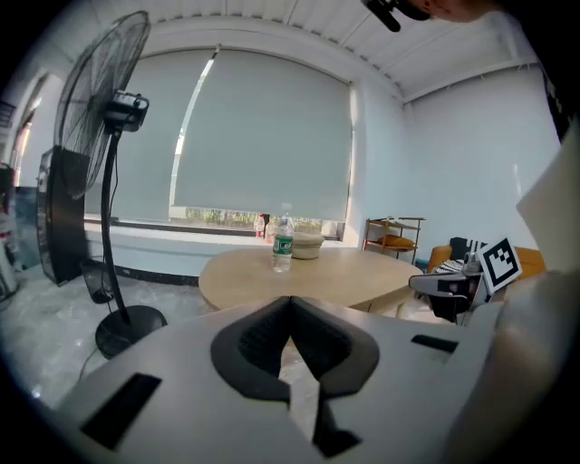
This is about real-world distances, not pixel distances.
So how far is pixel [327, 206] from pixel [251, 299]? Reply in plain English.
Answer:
They're about 4.5 feet apart.
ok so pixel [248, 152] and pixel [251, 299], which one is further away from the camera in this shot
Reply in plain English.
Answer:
Pixel [248, 152], it's more distant.
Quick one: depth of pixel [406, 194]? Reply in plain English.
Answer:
Looks like 5.5 feet.
